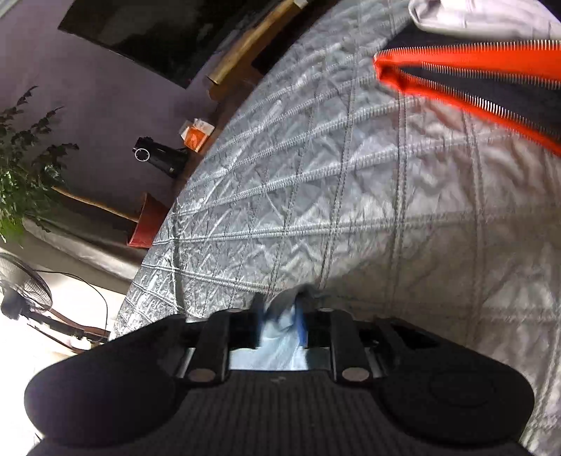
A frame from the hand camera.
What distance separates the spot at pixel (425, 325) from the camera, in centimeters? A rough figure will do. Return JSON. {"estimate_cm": 12}
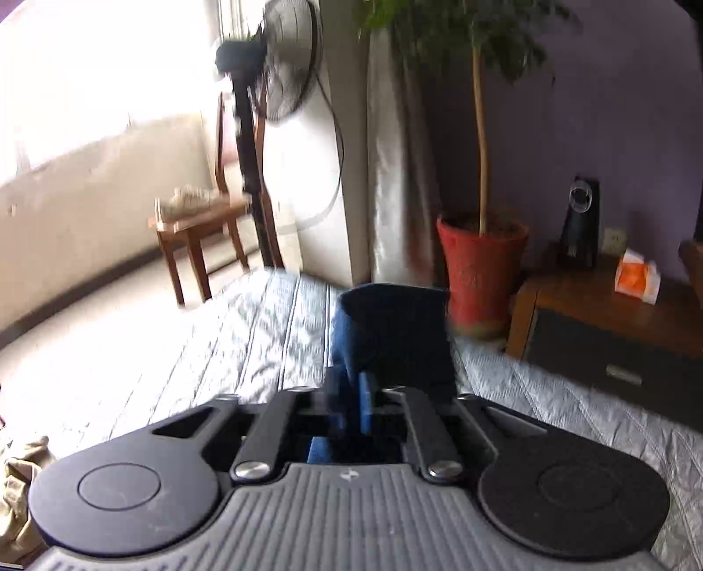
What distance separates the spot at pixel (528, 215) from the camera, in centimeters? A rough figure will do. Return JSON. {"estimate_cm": 90}
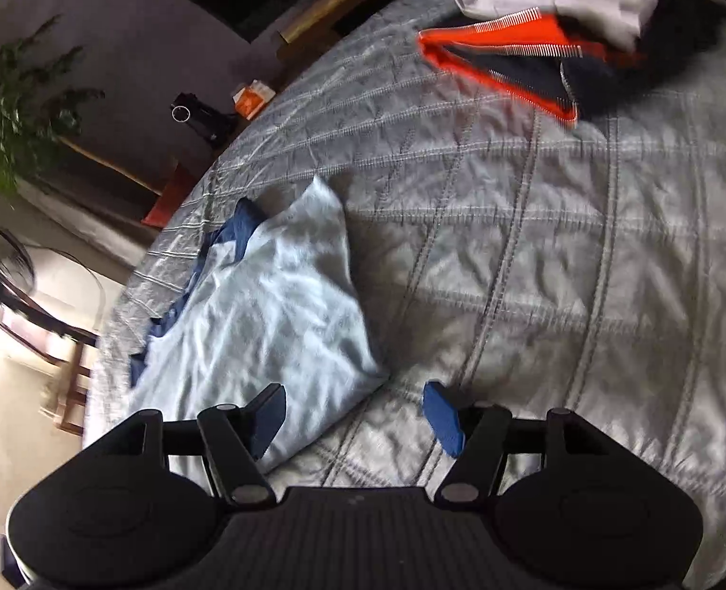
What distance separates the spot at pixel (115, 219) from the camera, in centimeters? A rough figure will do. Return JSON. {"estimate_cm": 110}
